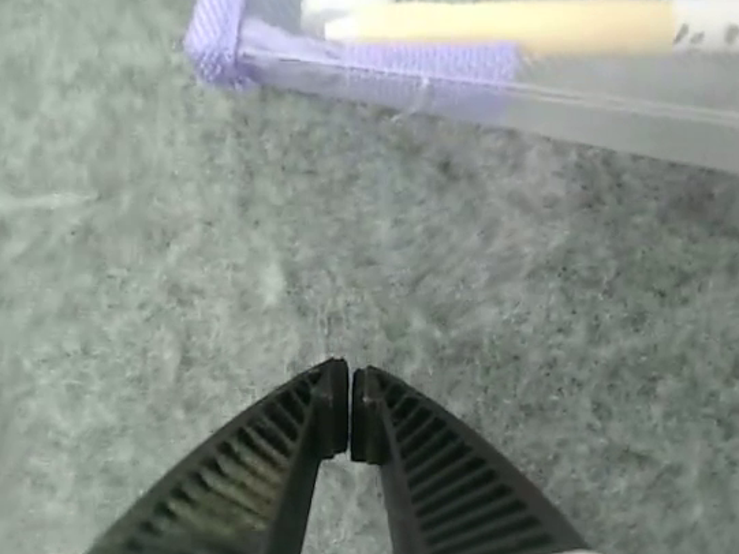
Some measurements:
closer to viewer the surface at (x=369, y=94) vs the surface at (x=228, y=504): The surface at (x=228, y=504)
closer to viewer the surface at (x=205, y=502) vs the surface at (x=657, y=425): The surface at (x=205, y=502)
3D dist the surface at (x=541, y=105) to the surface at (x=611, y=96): 1.6 centimetres
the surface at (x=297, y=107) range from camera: 15.2 centimetres
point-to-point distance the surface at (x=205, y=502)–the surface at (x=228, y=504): 0.3 centimetres
